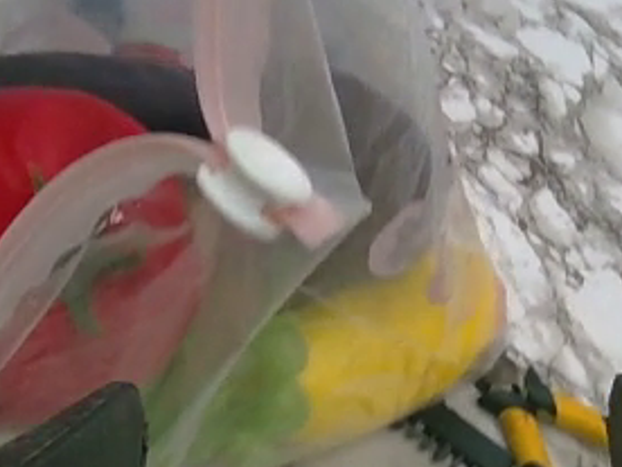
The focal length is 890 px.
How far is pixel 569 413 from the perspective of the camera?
384 mm

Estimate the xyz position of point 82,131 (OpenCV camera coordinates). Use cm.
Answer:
(-5.1, -2.3, 20.7)

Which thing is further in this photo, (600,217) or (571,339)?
(600,217)

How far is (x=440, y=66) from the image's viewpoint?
0.545 m

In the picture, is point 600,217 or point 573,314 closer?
point 573,314

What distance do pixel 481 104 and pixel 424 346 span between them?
9.30 inches

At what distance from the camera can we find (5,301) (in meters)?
0.156

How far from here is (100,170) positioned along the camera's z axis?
5.93 inches

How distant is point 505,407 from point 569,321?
0.073 m

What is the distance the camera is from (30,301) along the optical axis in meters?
0.162

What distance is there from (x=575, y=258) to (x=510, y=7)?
0.213 metres

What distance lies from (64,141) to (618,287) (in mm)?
332

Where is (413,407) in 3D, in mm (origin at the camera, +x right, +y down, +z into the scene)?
(42, 71, 359)

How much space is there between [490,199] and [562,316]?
8.1cm

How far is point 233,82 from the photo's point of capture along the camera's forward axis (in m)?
0.145

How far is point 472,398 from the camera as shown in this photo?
39.6cm

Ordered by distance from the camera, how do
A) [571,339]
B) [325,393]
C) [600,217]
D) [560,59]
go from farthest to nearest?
1. [560,59]
2. [600,217]
3. [571,339]
4. [325,393]

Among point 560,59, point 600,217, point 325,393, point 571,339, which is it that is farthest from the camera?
point 560,59

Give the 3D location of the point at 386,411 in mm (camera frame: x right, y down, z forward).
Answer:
(30, 70, 346)

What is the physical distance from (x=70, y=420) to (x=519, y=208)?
1.259ft

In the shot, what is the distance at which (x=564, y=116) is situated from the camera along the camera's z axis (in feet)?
1.746

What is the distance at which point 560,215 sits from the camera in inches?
18.90

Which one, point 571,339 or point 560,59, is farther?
point 560,59
